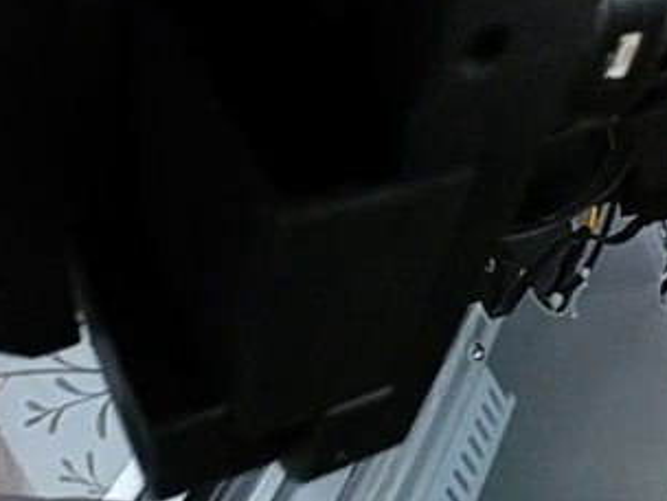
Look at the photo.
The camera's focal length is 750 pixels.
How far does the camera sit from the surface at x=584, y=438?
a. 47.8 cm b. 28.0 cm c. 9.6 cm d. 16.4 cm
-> a
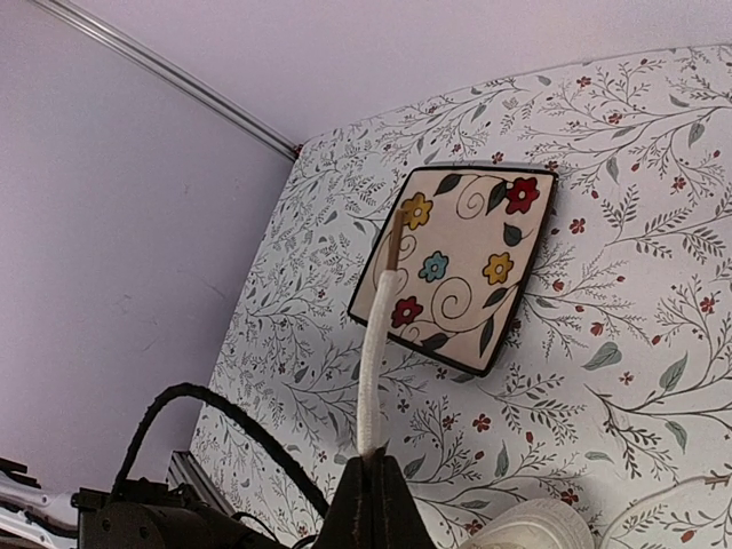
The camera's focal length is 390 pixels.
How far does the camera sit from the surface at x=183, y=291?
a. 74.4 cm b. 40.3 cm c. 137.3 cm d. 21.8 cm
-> a
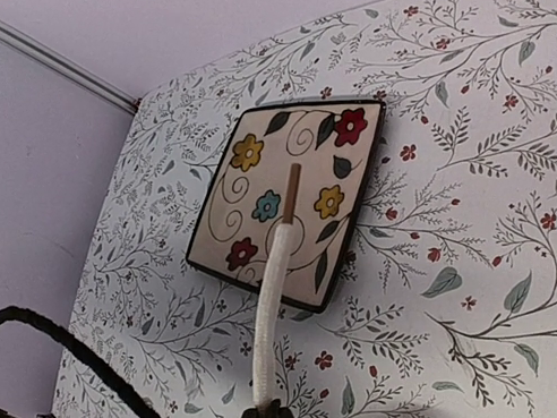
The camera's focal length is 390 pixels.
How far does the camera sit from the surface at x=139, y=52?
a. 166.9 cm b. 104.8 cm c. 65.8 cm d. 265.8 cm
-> c
